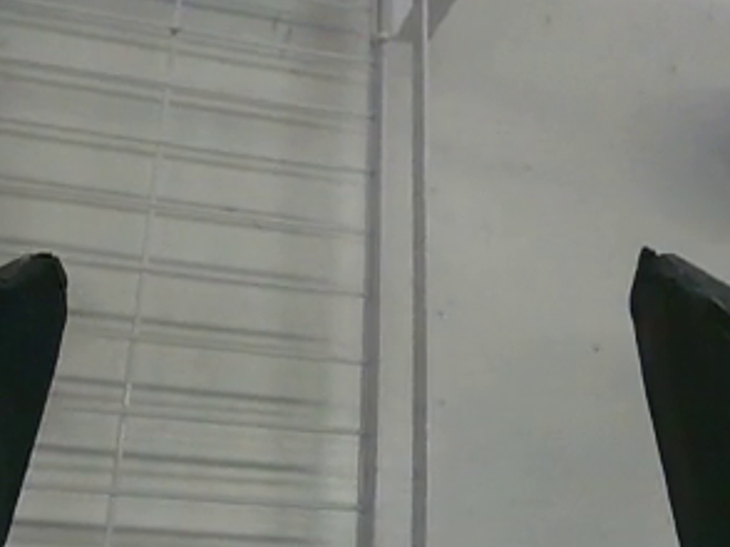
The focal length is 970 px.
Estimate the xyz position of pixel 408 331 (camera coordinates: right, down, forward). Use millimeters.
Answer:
(19, 25, 424)

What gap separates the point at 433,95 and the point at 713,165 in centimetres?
15.4

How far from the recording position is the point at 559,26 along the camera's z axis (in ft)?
1.65

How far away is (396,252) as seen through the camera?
0.43m

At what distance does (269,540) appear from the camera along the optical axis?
382 mm

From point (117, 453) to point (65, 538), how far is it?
0.03 metres

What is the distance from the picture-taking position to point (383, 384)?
41.5 centimetres

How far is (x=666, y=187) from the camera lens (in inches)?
19.02

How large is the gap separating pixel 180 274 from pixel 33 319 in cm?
26.9

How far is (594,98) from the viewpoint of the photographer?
49.1 centimetres

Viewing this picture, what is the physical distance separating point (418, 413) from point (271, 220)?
0.469ft

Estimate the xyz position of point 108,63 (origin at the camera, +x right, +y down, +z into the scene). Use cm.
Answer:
(-11.5, -9.4, 42.9)

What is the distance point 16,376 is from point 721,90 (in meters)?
0.47

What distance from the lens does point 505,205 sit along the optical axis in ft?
1.50

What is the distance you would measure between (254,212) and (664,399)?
12.06 inches

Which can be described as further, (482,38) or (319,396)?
(482,38)

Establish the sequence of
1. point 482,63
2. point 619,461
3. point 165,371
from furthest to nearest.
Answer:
1. point 482,63
2. point 619,461
3. point 165,371

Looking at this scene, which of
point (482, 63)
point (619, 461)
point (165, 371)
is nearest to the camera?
point (165, 371)

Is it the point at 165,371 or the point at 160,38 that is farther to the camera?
the point at 160,38

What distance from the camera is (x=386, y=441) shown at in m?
0.41

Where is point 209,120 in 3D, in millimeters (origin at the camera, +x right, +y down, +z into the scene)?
(-70, -69, 433)

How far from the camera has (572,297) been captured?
45.0 cm
